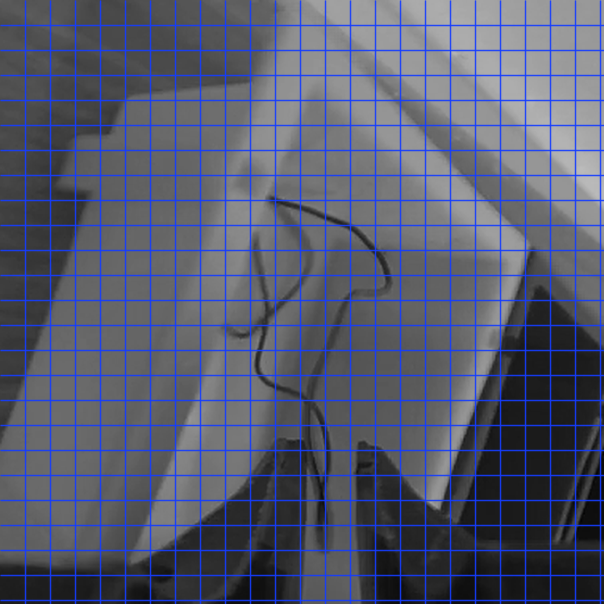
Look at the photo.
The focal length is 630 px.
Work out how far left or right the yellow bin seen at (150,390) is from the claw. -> Left: 3.3 centimeters
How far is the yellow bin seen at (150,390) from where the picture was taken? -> 11.8 centimeters
